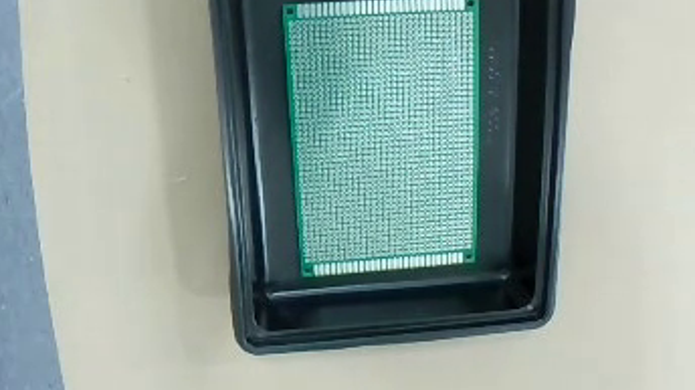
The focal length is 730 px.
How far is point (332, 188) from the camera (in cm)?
30.8
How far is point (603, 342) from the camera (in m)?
0.350
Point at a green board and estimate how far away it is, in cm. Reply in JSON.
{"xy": [380, 69], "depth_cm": 29.0}
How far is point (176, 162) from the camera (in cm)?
30.2
